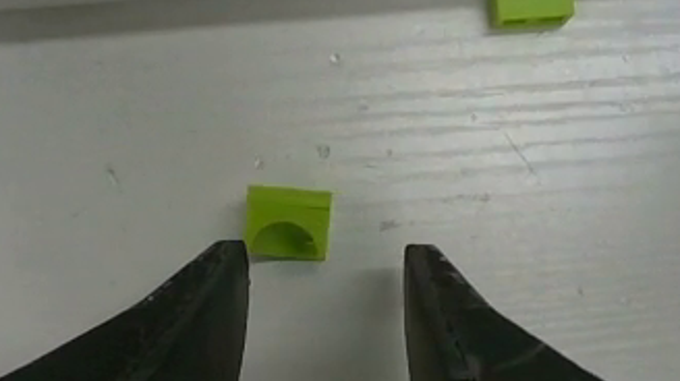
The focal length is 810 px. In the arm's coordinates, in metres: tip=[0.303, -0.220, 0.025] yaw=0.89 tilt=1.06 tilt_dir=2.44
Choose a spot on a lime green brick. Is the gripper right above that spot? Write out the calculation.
Lime green brick: at (287, 218)
Spot straight below the gripper: (335, 265)
Gap right in the picture: about -0.010 m
Gap up in the picture: about 0.009 m
Picture right, in the arm's axes = (cos(yaw), sin(yaw)) = (cos(0.89), sin(0.89)) = (0.629, 0.777)
Picture up, in the arm's axes = (-sin(yaw), cos(yaw)) = (-0.777, 0.629)
Move = gap right * picture right + gap up * picture up = -0.010 * (0.629, 0.777) + 0.009 * (-0.777, 0.629) = (-0.013, -0.002) m
Target = tip + move = (0.303, -0.220) + (-0.013, -0.002) = (0.290, -0.222) m
Length of the move = sqrt((-0.013)^2 + (-0.002)^2) = 0.013 m
Lined up (within 0.02 m)? 0.013 < 0.02, so yes
